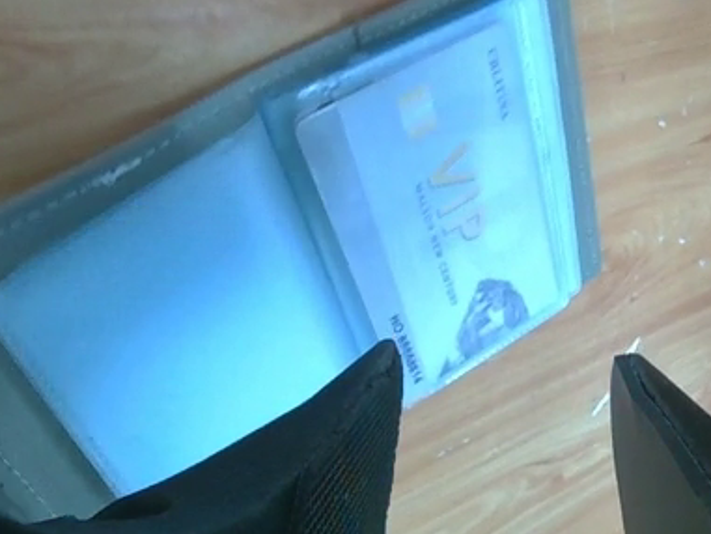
Operator: camera to point 211,127 longer than camera to point 687,112?
(A) No
(B) Yes
Robot: A
Operator: What's the extra depth of point 542,55 beyond point 247,2?
(A) 30 mm
(B) 65 mm
(C) 14 mm
(D) 140 mm
Robot: A
Operator: Distance from camera: which is greater, point 553,135 or point 331,77?
(A) point 331,77
(B) point 553,135
Robot: B
Operator: What's the spatial distance between point 377,28 and point 247,2?
(A) 28 mm
(B) 57 mm
Robot: A
